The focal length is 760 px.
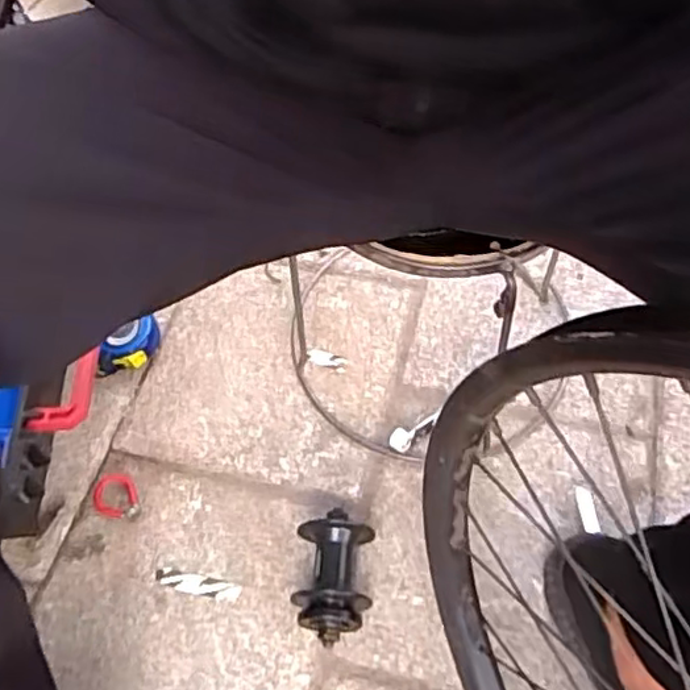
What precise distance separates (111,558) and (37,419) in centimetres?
13.7

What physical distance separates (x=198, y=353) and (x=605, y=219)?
0.510 meters

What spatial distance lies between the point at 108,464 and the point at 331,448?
0.692 ft

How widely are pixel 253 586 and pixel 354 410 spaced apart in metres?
0.183

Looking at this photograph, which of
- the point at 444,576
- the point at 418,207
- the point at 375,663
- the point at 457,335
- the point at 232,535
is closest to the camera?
the point at 418,207

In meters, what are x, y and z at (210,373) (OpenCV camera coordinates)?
(-0.135, 0.026, 0.783)

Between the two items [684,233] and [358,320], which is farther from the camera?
[358,320]

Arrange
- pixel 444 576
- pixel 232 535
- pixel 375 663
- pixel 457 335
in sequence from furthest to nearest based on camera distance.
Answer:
pixel 457 335
pixel 232 535
pixel 375 663
pixel 444 576

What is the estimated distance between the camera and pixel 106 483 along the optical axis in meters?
0.727

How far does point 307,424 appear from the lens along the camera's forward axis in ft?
2.443

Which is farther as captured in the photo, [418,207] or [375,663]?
[375,663]

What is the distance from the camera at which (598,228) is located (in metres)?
0.377

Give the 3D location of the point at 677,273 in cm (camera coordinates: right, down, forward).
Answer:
(15.8, -3.5, 35.5)

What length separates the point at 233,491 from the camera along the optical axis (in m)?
0.716

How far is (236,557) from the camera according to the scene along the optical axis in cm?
68.3

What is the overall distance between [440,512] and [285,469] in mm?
294

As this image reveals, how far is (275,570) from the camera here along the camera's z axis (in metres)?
0.674

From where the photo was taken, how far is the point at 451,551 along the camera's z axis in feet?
1.555

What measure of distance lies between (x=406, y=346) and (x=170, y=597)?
1.039 ft

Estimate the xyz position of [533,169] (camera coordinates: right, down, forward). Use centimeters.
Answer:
(10.0, -9.3, 38.9)

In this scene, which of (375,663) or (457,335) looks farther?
(457,335)

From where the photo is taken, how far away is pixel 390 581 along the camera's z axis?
2.163 ft

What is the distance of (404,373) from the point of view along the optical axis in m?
0.767
